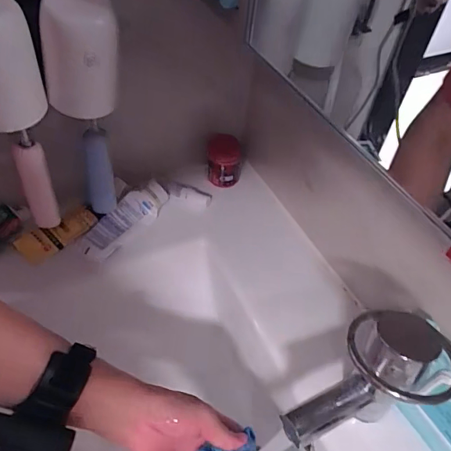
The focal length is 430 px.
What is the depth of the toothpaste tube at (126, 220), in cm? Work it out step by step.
Edges: (89, 257), (161, 185)
Actual size ≈ 14.5 cm
Size in pixels = sqrt((161 - 89)^2 + (257 - 185)^2) = 102 px
Depth = focal length * actual size / size in pixels = 430 * 14.5 / 102 = 61.1 cm
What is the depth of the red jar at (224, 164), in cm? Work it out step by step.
Edges: (224, 133), (224, 187)
Actual size ≈ 8.9 cm
Size in pixels = 187 - 133 = 54 px
Depth = focal length * actual size / size in pixels = 430 * 8.9 / 54 = 70.9 cm
